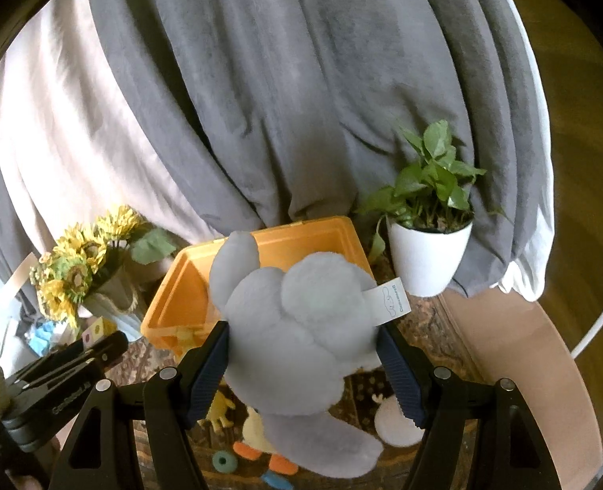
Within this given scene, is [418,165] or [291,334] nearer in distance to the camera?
[291,334]

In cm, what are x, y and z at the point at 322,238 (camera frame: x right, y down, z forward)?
(3.3, -1.0, 38.6)

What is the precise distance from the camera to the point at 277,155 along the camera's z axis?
1.269 ft

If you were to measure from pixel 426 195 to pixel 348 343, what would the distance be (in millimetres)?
274

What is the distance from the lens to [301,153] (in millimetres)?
378

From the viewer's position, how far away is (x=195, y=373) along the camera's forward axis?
0.230 feet

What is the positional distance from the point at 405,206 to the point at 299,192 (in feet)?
0.60

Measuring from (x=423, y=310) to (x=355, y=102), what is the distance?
14.15 inches

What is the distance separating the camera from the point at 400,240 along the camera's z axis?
0.33 metres

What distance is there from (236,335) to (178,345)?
0.20m

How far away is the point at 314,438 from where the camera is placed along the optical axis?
82mm

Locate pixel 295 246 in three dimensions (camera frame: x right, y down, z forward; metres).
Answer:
(-0.010, 0.002, 0.392)

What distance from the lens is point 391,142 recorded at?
1.235ft

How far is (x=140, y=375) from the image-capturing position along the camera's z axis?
32.9 centimetres

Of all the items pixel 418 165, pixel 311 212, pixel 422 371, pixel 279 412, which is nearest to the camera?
pixel 422 371

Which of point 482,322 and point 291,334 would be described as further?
point 482,322

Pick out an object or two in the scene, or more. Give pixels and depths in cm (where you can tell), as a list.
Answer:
- grey-white plush toy (297, 337): 9.4 cm
- white fabric tag (391, 300)
- white pot (429, 245): 29.7 cm
- round wooden table (439, 338): 30.0 cm

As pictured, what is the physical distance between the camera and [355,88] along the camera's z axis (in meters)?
0.32
